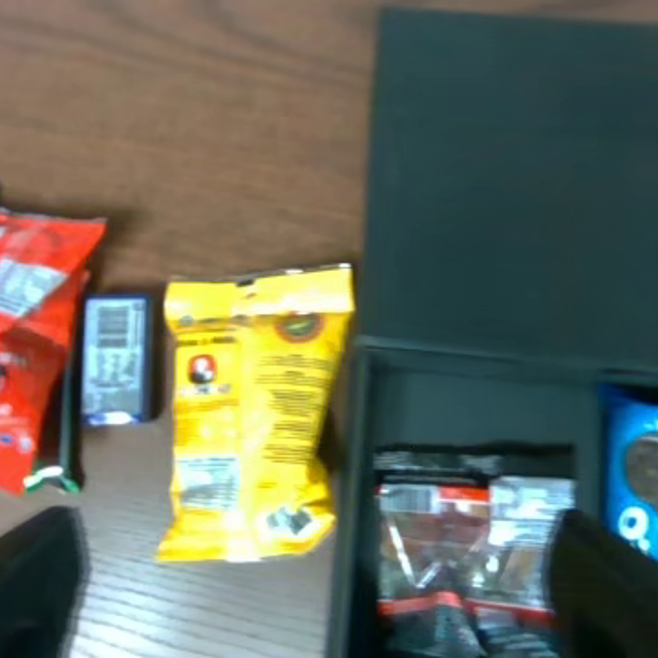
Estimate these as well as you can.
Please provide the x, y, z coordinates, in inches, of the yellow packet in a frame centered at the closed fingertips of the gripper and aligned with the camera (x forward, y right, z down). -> (9.6, -1.1, -1.4)
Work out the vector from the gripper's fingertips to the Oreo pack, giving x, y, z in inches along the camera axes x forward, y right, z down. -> (8.2, 7.0, 2.5)
